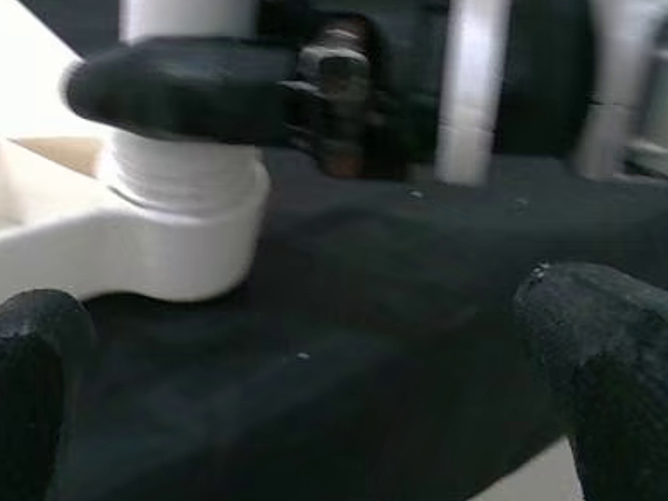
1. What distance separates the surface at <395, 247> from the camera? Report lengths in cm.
I'd estimate 28 cm.
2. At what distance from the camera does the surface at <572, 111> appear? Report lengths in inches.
It's roughly 7 in from the lens.
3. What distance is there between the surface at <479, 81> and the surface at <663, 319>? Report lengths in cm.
Close to 11 cm.
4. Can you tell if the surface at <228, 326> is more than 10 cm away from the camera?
Yep.
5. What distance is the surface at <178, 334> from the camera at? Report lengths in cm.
Depth: 22 cm.
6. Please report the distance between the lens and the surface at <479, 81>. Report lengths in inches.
The surface at <479, 81> sits about 7 in away.
